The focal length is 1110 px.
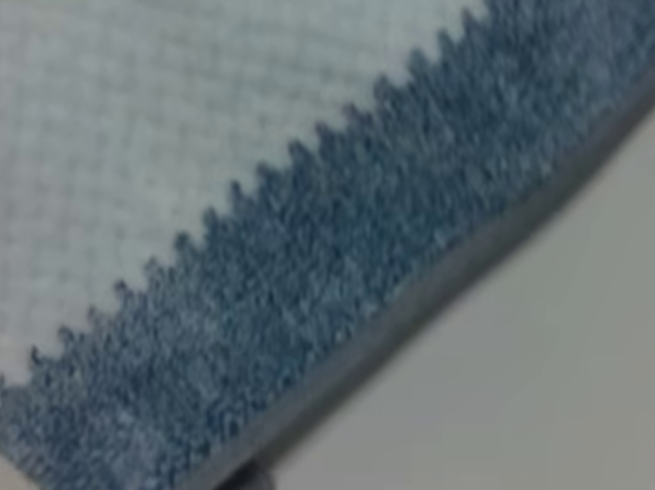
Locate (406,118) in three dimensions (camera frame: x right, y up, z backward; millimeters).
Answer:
(18, 29, -250)

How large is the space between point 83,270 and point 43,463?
46 mm

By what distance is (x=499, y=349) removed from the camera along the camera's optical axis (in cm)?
28.1

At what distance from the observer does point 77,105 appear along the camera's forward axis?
254 mm

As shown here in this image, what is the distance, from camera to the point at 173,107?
0.255 meters

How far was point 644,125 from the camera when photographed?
0.276 meters

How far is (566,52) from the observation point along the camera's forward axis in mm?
246

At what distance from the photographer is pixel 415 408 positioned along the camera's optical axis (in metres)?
0.281

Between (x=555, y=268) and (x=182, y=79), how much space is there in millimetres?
103

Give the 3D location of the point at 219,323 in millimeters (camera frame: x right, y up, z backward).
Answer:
(-25, -18, -263)

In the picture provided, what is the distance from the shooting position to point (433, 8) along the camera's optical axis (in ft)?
0.809

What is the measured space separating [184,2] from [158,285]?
65mm

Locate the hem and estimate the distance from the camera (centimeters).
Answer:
[525,224], 27.7 centimeters

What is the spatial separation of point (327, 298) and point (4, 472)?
89mm

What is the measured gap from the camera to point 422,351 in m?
0.279
